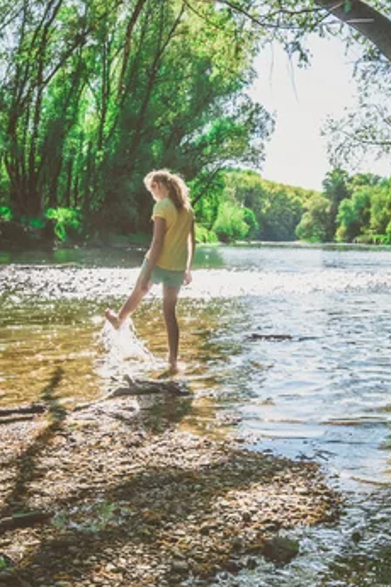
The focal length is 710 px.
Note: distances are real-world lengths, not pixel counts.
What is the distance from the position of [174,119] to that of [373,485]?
183 ft

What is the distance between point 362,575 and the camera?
3.88 metres

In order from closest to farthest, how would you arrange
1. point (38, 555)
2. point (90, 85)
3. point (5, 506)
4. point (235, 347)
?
point (38, 555) → point (5, 506) → point (235, 347) → point (90, 85)

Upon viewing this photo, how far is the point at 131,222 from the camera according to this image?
203 feet

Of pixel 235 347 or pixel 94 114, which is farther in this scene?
pixel 94 114

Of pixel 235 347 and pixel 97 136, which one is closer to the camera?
pixel 235 347

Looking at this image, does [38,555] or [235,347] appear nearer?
[38,555]

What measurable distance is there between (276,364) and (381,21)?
203 inches

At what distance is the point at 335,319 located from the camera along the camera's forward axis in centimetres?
1713

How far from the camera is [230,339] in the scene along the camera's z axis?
13569mm

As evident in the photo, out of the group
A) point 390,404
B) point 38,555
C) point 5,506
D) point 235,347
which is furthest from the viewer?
point 235,347

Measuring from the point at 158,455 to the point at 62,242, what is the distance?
158 ft

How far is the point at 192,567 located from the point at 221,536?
1.45 feet

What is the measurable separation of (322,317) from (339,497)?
12.5 m

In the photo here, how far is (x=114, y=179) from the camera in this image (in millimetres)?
56677

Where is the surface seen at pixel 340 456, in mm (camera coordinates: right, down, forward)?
(1268, 1419, 6165)

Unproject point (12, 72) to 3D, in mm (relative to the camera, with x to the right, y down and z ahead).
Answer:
(-13688, -16606, 53370)

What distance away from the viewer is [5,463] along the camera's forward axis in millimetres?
5771

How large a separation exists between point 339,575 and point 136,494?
5.64 feet

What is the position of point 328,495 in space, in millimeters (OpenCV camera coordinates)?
(969, 1463, 5141)

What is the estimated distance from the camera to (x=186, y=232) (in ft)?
34.0

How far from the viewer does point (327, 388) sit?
29.7 ft

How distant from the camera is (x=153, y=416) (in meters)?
7.50
